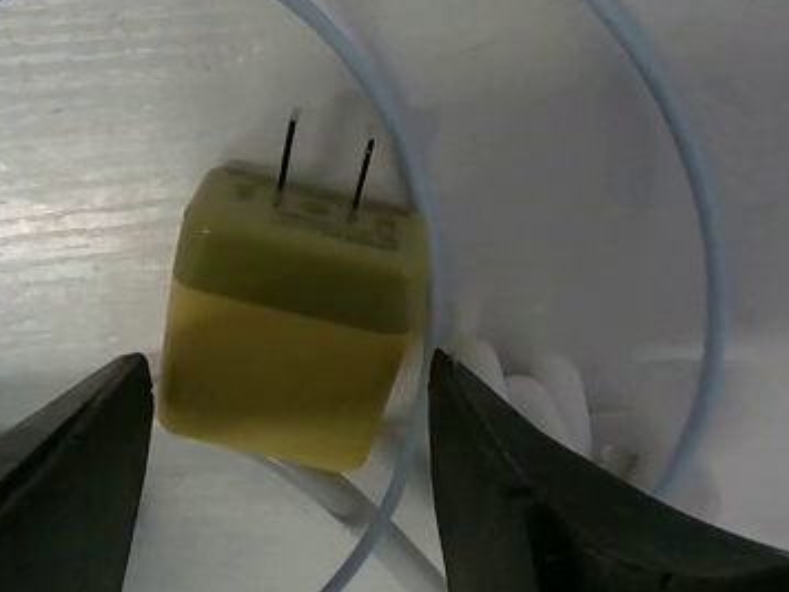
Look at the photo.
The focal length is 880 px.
Seen from the camera, the yellow plug lies at a depth of 144 millimetres.
The lateral offset of the yellow plug from the gripper fingertips is 2 millimetres to the right.
